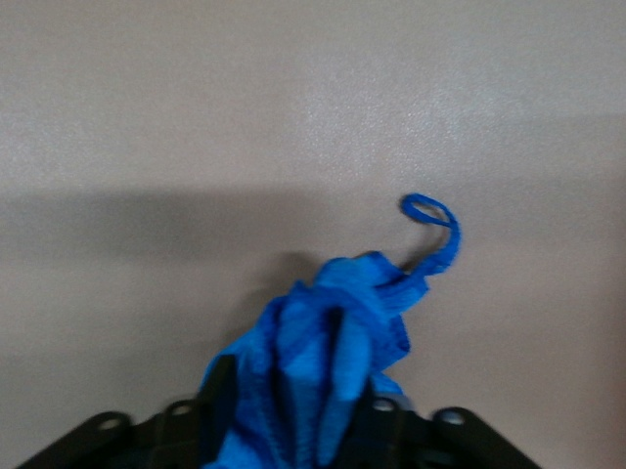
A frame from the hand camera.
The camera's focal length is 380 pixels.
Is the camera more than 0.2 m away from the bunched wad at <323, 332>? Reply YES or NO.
NO.
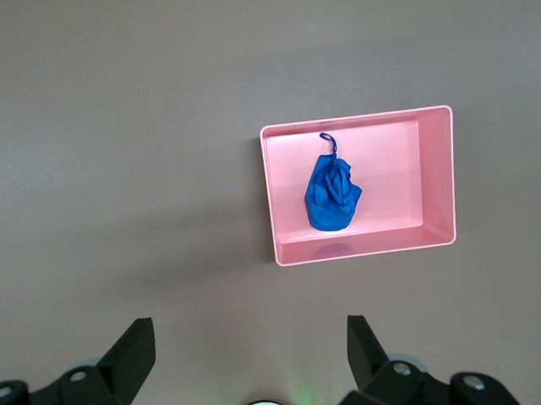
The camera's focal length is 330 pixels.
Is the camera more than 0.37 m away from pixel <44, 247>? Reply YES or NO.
YES.
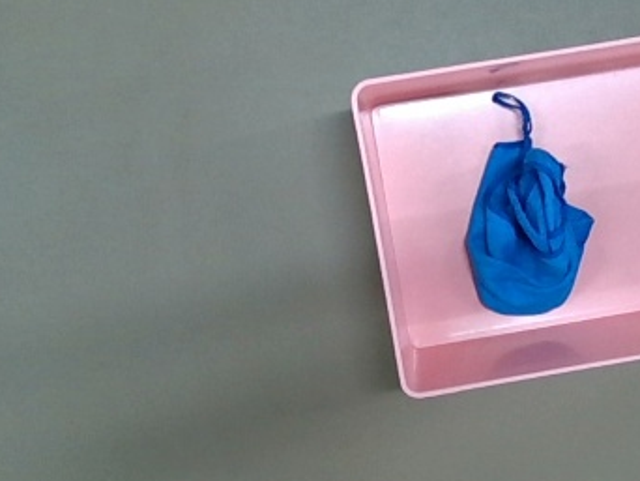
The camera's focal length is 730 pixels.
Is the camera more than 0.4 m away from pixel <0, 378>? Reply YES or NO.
YES.
